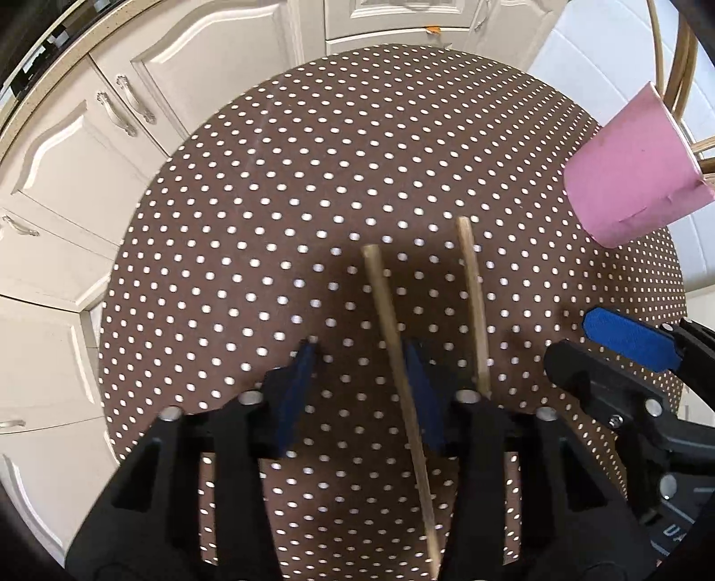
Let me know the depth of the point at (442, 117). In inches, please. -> 6.1 inches
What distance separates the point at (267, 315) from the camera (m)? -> 0.124 metres
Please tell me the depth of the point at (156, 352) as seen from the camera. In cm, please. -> 11.6 centimetres
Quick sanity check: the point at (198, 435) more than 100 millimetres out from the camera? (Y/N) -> N
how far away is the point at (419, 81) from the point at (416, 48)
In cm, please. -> 5.2 centimetres
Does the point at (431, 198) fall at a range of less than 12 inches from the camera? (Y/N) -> Y
